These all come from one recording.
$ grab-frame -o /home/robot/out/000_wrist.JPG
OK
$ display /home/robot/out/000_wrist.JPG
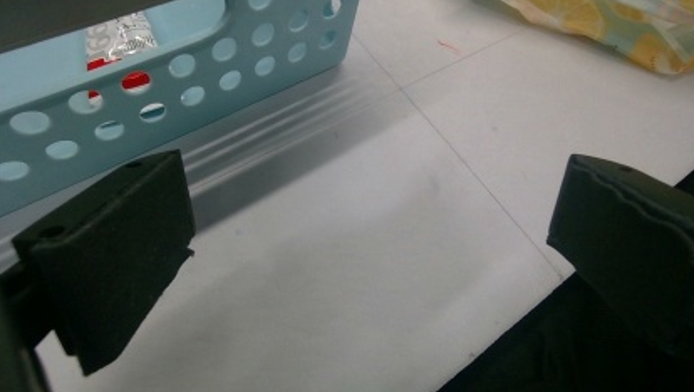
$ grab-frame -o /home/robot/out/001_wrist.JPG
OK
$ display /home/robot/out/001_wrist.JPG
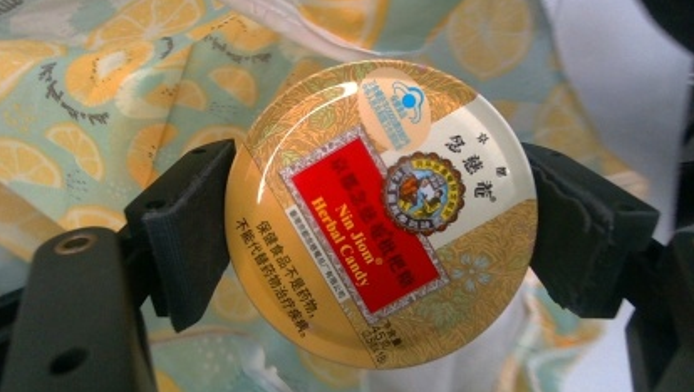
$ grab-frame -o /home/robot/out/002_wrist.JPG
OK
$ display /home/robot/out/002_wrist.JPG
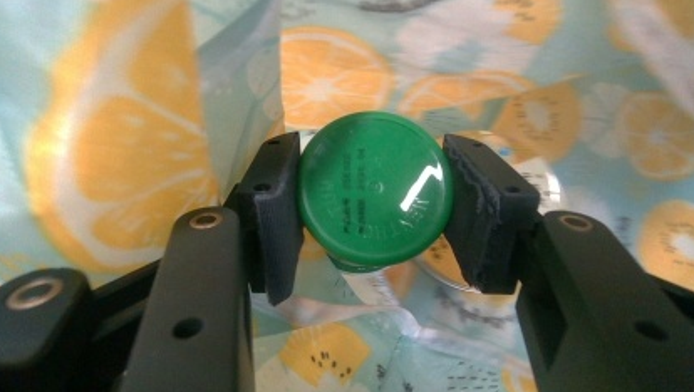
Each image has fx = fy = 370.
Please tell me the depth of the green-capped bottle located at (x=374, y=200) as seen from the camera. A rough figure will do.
8 cm
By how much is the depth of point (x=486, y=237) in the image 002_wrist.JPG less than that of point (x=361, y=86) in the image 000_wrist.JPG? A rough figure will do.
9 cm
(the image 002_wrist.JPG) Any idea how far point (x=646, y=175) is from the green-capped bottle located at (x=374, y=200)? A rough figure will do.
17 cm
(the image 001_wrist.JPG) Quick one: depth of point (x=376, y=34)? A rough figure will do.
23 cm
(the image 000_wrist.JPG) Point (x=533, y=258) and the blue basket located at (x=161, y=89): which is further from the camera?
Point (x=533, y=258)
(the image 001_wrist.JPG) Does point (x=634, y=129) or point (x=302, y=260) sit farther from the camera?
Point (x=634, y=129)
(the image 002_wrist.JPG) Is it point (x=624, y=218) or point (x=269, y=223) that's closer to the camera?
Point (x=269, y=223)
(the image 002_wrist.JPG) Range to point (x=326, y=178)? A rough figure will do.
8 cm
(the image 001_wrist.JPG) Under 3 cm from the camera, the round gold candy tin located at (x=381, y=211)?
No
